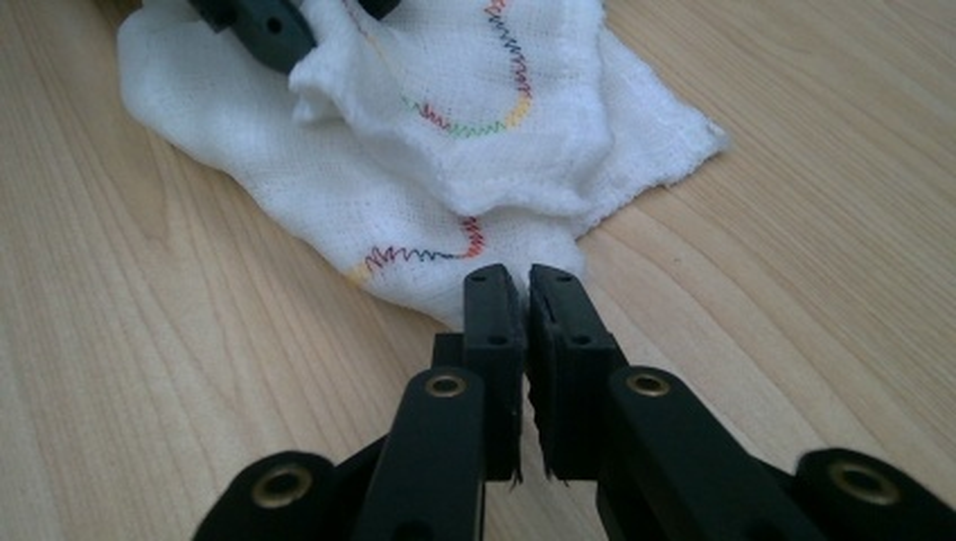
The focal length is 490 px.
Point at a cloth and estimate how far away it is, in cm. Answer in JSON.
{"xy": [474, 80], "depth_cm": 11.7}
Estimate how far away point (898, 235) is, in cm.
15.3
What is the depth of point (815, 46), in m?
0.195
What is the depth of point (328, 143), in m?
0.098
